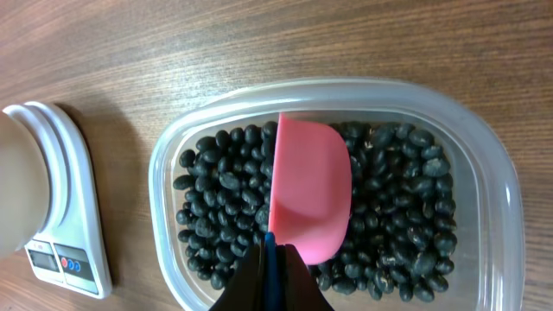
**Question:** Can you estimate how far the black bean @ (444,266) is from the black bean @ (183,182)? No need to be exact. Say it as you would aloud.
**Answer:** fourteen centimetres

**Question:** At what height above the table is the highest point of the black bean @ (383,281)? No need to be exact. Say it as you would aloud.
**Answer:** four centimetres

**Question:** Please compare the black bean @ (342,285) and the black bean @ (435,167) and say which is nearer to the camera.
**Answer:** the black bean @ (435,167)

